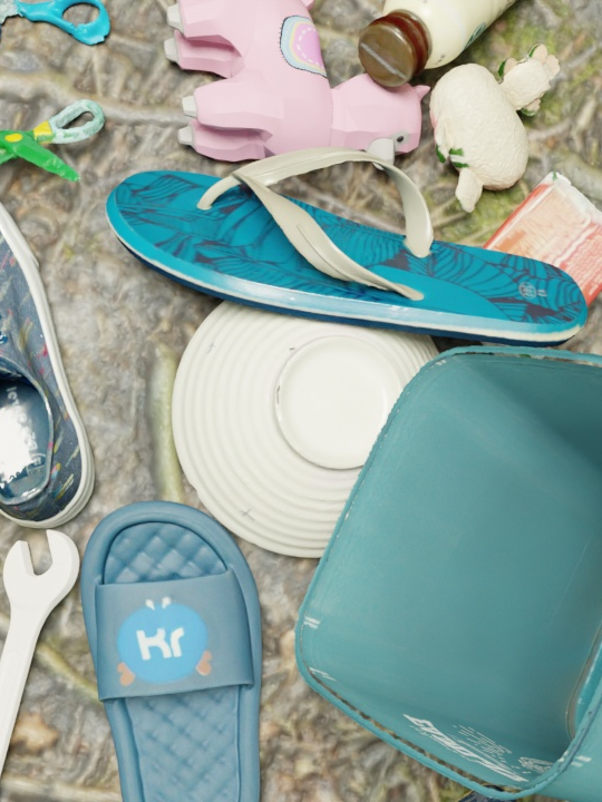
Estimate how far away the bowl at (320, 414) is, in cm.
59.5
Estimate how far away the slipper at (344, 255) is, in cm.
59.3
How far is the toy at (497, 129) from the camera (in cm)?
65.1
